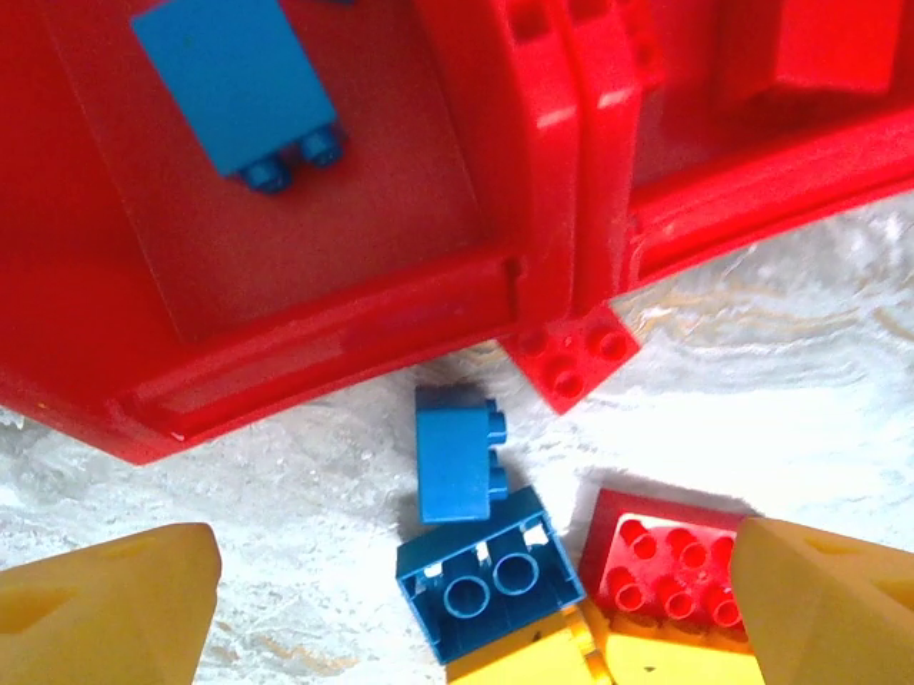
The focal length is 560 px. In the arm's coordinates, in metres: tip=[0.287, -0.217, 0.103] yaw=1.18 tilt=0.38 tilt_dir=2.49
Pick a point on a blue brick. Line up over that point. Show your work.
Blue brick: at (459, 424)
Going straight down, the gripper lands at: (450, 460)
Error right in the image ~ 0.003 m
Error up in the image ~ 0.010 m
Image right, in the arm's axes = (cos(yaw), sin(yaw)) = (cos(1.18), sin(1.18)) = (0.381, 0.925)
Image up, in the arm's axes = (-sin(yaw), cos(yaw)) = (-0.925, 0.381)
Move = error right * image right + error up * image up = 0.003 * (0.381, 0.925) + 0.010 * (-0.925, 0.381) = (-0.008, 0.007) m
Target = tip + move = (0.287, -0.217) + (-0.008, 0.007) = (0.279, -0.210) m
Length of the move = sqrt((-0.008)**2 + 0.007**2) = 0.011 m
Already lined up (within 0.02 m)? 0.011 < 0.02, so yes
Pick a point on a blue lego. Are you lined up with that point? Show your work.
Blue lego: at (477, 581)
Going straight down, the gripper lands at: (450, 460)
Error right in the image ~ 0.008 m
Error up in the image ~ -0.039 m
Image right, in the arm's axes = (cos(yaw), sin(yaw)) = (cos(1.18), sin(1.18)) = (0.381, 0.925)
Image up, in the arm's axes = (-sin(yaw), cos(yaw)) = (-0.925, 0.381)
Move = error right * image right + error up * image up = 0.008 * (0.381, 0.925) + (-0.039) * (-0.925, 0.381) = (0.039, -0.007) m
Target = tip + move = (0.287, -0.217) + (0.039, -0.007) = (0.326, -0.224) m
Length of the move = sqrt(0.039**2 + (-0.007)**2) = 0.040 m
Lined up (within 0.02 m)? 0.040 >= 0.02, so no
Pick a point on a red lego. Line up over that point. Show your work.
Red lego: at (654, 560)
Going straight down, the gripper lands at: (450, 460)
Error right in the image ~ 0.064 m
Error up in the image ~ -0.036 m
Image right, in the arm's axes = (cos(yaw), sin(yaw)) = (cos(1.18), sin(1.18)) = (0.381, 0.925)
Image up, in the arm's axes = (-sin(yaw), cos(yaw)) = (-0.925, 0.381)
Move = error right * image right + error up * image up = 0.064 * (0.381, 0.925) + (-0.036) * (-0.925, 0.381) = (0.058, 0.045) m
Target = tip + move = (0.287, -0.217) + (0.058, 0.045) = (0.345, -0.172) m
Length of the move = sqrt(0.058**2 + 0.045**2) = 0.073 m
Already lined up (within 0.02 m)? 0.073 >= 0.02, so no
